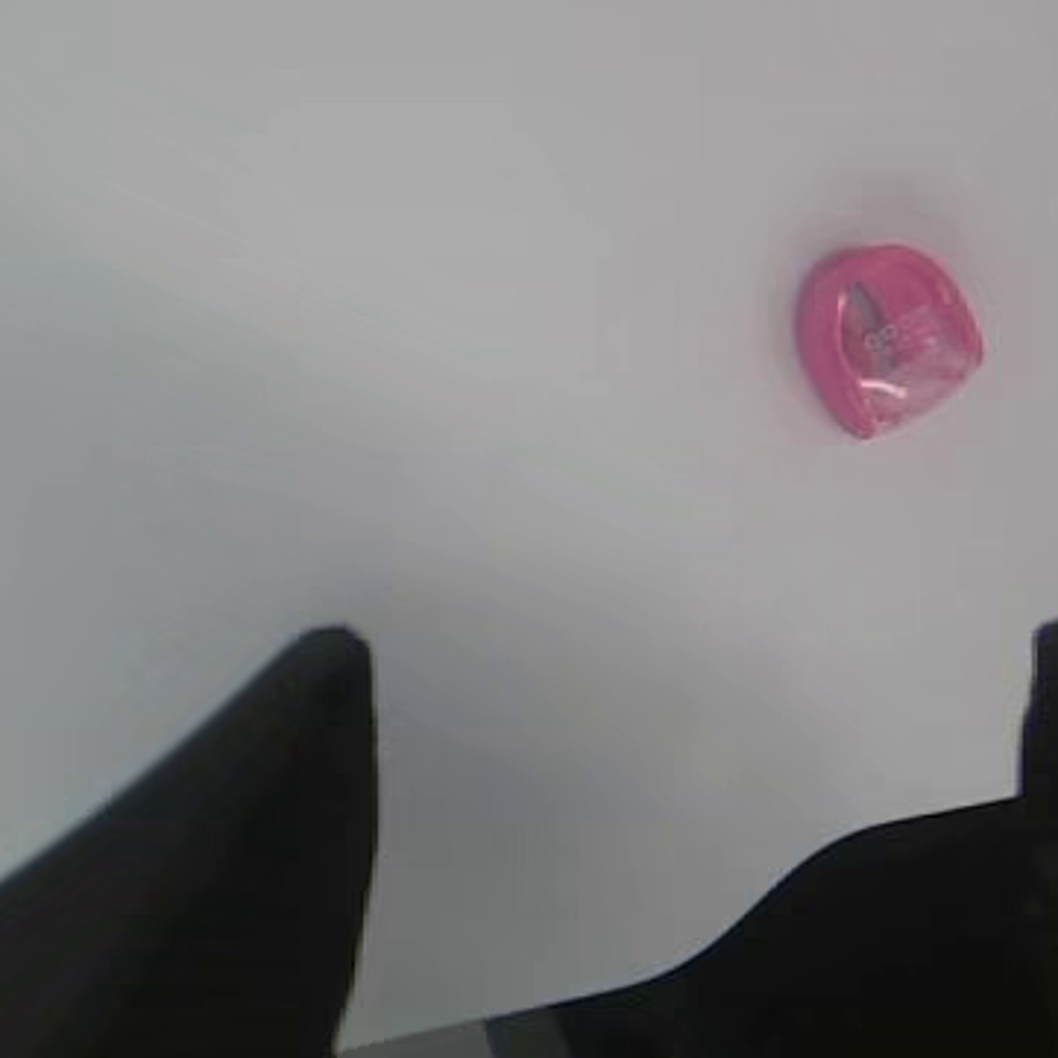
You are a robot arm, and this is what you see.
The breadth of the pink pencil sharpener at 889,341 is about 3.9 cm.
The pink pencil sharpener at 889,341 lies at roughly 31.8 cm from the camera.
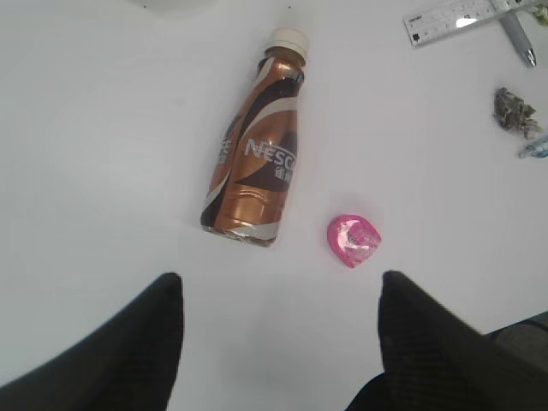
The breadth of the brown coffee bottle at 255,163 is about 5.0 cm.
The brown coffee bottle at 255,163 lies at roughly 28.8 cm from the camera.
